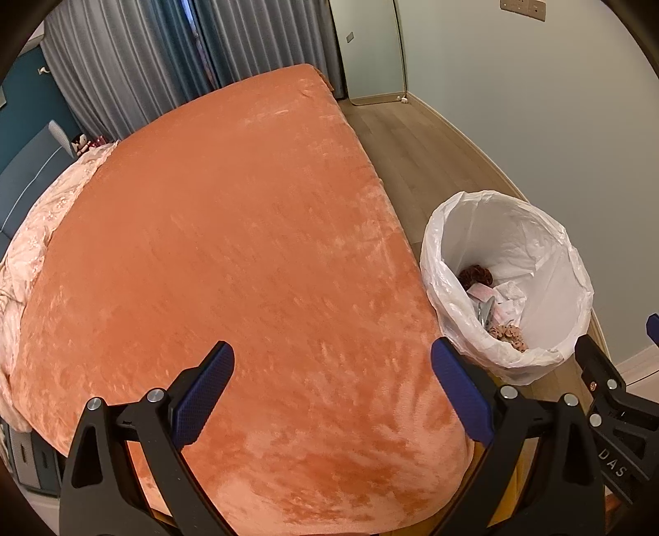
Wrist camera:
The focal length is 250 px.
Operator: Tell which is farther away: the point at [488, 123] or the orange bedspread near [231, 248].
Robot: The point at [488, 123] is further away.
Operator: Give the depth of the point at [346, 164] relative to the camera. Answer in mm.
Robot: Estimated at 441 mm.
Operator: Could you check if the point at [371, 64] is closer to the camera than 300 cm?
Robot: Yep
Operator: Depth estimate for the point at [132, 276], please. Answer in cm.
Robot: About 38.1 cm.
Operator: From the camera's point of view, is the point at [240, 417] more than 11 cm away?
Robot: Yep
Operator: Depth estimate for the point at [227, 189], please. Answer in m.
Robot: It's roughly 0.460 m from the lens.
